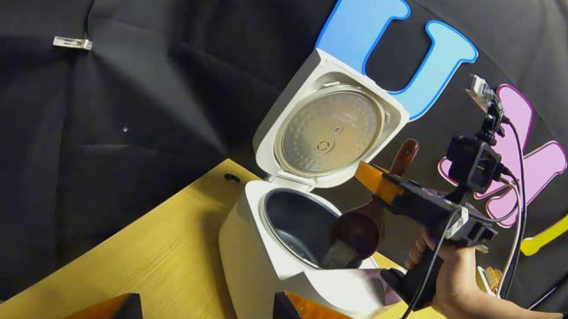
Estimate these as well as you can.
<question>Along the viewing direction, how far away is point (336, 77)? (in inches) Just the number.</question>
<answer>15.7</answer>
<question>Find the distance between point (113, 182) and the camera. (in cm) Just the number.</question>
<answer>70.4</answer>
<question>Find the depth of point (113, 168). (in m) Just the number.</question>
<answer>0.684</answer>
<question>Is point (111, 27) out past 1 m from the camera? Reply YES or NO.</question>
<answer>NO</answer>
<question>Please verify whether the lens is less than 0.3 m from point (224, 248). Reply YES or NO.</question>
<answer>NO</answer>
